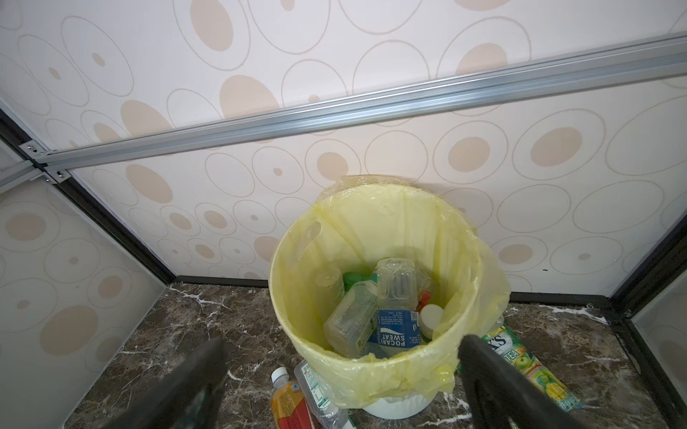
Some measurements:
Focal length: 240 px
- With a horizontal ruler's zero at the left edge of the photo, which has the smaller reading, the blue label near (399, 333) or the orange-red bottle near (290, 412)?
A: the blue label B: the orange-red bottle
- B
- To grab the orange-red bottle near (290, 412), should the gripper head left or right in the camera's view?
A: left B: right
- A
